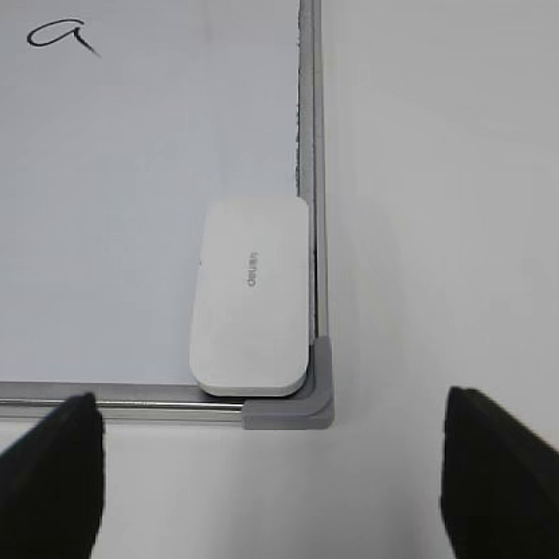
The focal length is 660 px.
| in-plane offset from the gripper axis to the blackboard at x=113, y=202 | 9.8 cm left; 5.0 cm down. |
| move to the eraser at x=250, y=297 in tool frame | 0.7 cm left; 8.3 cm down; 24.5 cm forward. |
